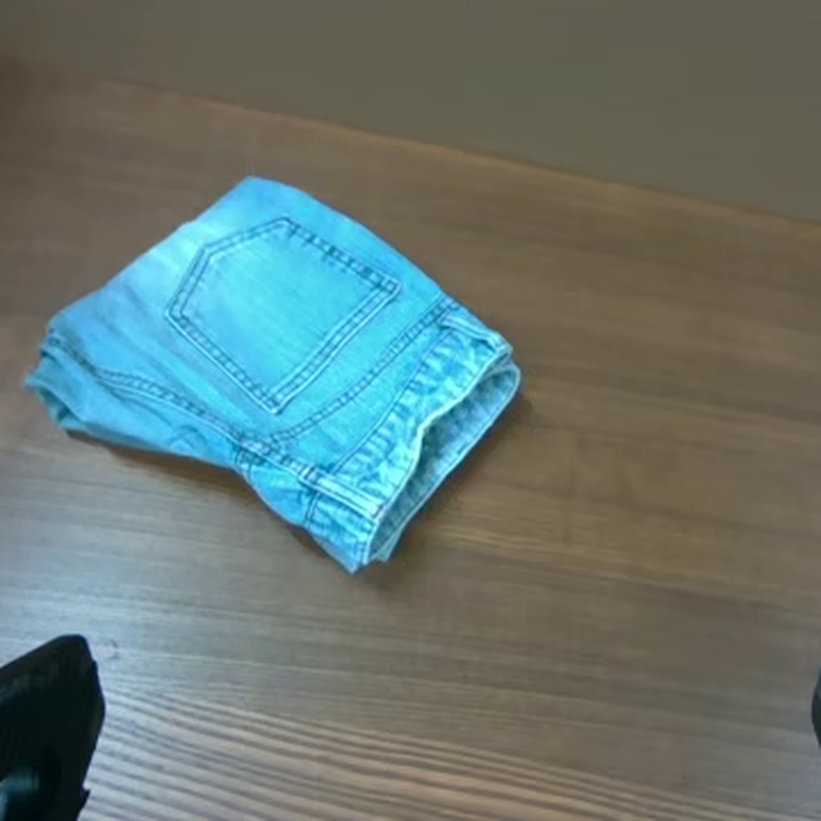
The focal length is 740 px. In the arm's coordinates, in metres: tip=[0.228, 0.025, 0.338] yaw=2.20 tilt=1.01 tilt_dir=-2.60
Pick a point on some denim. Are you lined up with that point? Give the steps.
Denim: at (272, 354)
Spot straight below the gripper: (376, 818)
Offset right in the image ~ -0.088 m
Offset up in the image ~ 0.272 m
Image right, in the arm's axes = (cos(yaw), sin(yaw)) = (cos(2.20), sin(2.20)) = (-0.589, 0.808)
Image up, in the arm's axes = (-sin(yaw), cos(yaw)) = (-0.808, -0.589)
Move = offset right * image right + offset up * image up = -0.088 * (-0.589, 0.808) + 0.272 * (-0.808, -0.589) = (-0.168, -0.231) m
New position = tip + move = (0.228, 0.025) + (-0.168, -0.231) = (0.060, -0.206) m
Distance to move = sqrt((-0.168)**2 + (-0.231)**2) = 0.286 m
Lined up (within 0.02 m)? 0.286 >= 0.02, so no
